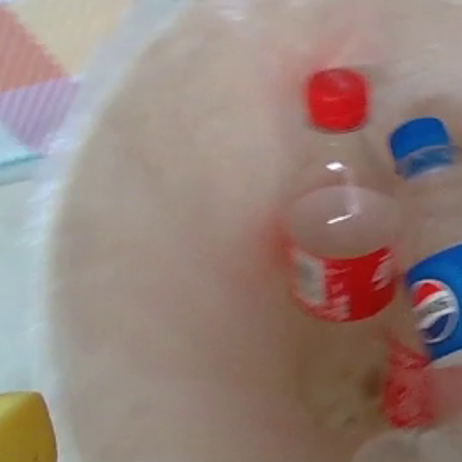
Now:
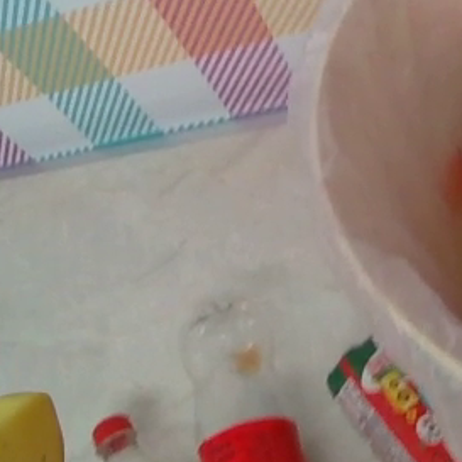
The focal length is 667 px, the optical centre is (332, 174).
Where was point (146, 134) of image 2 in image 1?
out of view
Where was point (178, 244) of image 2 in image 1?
out of view
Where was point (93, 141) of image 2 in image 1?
out of view
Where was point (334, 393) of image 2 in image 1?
out of view
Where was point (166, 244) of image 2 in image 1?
out of view
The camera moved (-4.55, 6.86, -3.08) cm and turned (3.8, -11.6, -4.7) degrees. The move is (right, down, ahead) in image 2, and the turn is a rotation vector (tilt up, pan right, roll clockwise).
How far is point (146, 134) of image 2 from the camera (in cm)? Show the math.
Same point in image 1: out of view, so can't triangulate
Estimated depth ~ 74.3 cm
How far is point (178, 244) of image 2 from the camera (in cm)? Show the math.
Same point in image 1: out of view, so can't triangulate
Estimated depth ~ 62.8 cm
